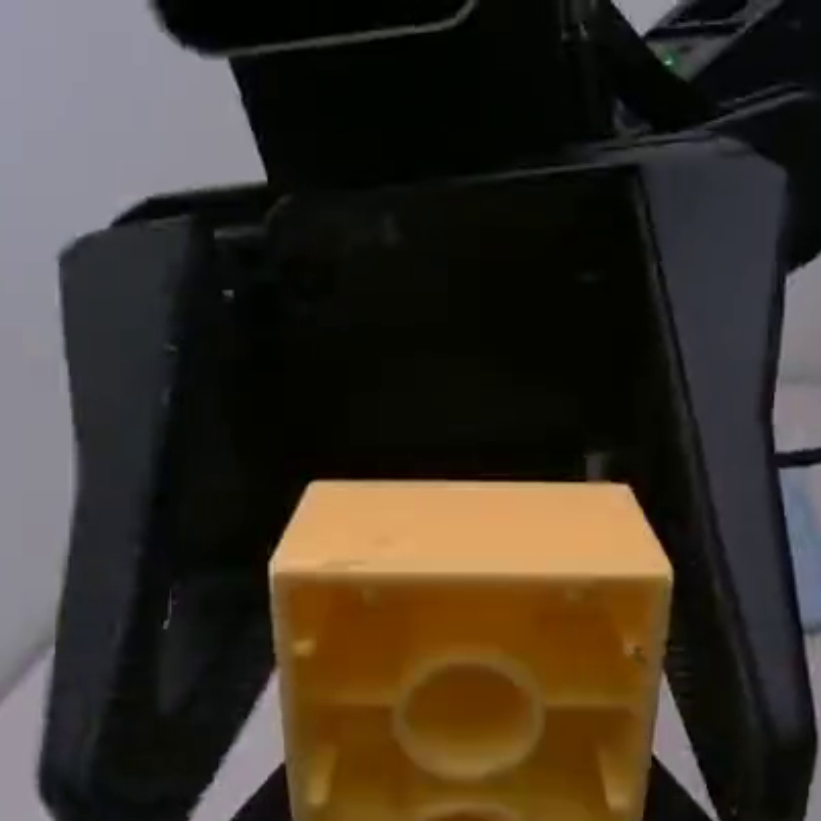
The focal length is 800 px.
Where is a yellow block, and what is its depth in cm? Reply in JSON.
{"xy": [472, 628], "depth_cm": 6.5}
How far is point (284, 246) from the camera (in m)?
0.122
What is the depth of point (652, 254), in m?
0.096
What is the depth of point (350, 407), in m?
0.133
